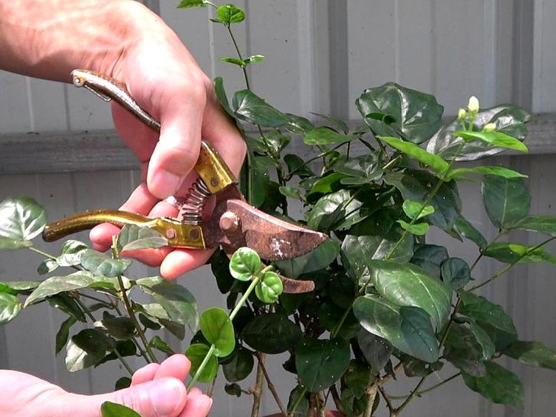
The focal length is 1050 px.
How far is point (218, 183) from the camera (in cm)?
66.4
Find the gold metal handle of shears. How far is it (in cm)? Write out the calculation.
Position in the image: (124, 98)
Edges: (77, 69), (232, 183)
Apparent size = sqrt((232 - 77)**2 + (183 - 69)**2) = 192 px
Actual size ~ 12.4 cm
Depth = focal length * actual size / apparent size = 1050 * 12.4 / 192 = 67.8 cm
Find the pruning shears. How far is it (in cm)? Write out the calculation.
Position in the image: (191, 218)
Edges: (72, 81), (312, 281)
Apparent size = sqrt((312 - 72)**2 + (281 - 81)**2) = 312 px
Actual size ~ 19.9 cm
Depth = focal length * actual size / apparent size = 1050 * 19.9 / 312 = 67.0 cm
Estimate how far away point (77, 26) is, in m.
0.751
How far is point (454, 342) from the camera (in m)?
0.661
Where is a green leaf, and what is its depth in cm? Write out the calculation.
Position in the image: (478, 147)
Edges: (430, 152), (529, 115)
Apparent size = sqrt((529 - 430)**2 + (152 - 115)**2) = 106 px
Actual size ~ 6.3 cm
Depth = focal length * actual size / apparent size = 1050 * 6.3 / 106 = 62.4 cm
